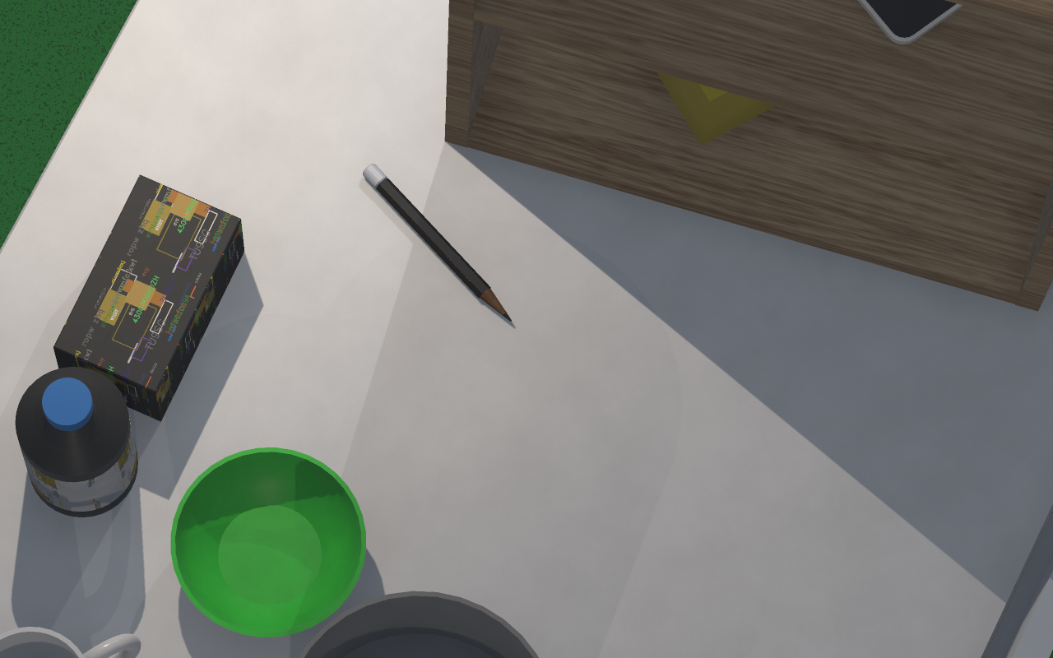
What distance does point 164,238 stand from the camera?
2.823 meters

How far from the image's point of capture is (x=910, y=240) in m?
2.894

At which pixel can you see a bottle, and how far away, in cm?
(77, 442), 272.9 cm

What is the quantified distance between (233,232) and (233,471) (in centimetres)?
15.0

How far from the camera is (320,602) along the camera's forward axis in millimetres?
2815

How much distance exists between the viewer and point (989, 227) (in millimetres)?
2898

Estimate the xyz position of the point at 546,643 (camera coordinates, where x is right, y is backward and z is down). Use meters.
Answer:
(0.013, -2.827, 0.198)

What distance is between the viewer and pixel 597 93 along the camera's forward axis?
2917mm

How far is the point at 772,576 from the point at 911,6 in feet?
1.284

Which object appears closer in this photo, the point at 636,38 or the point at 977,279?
the point at 636,38

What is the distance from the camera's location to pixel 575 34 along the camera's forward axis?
2.678 m

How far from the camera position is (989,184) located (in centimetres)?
290.6

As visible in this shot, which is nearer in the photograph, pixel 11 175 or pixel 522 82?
pixel 522 82

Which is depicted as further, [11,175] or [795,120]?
[11,175]

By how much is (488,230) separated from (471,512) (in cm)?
18.8

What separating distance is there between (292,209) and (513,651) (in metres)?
0.340

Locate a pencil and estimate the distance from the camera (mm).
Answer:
(433, 237), 2891 mm

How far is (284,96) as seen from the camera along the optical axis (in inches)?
115.21

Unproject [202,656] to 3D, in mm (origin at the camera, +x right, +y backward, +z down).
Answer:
(-203, -2818, 205)
